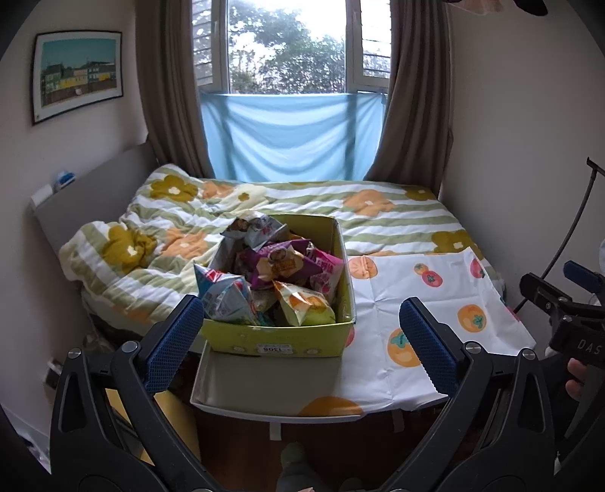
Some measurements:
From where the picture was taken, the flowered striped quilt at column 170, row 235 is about 969 mm away.
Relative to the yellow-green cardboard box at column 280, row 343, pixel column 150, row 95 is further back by 827 mm.
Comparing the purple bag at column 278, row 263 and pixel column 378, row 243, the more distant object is pixel column 378, row 243.
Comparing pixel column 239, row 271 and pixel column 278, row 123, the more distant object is pixel column 278, row 123.
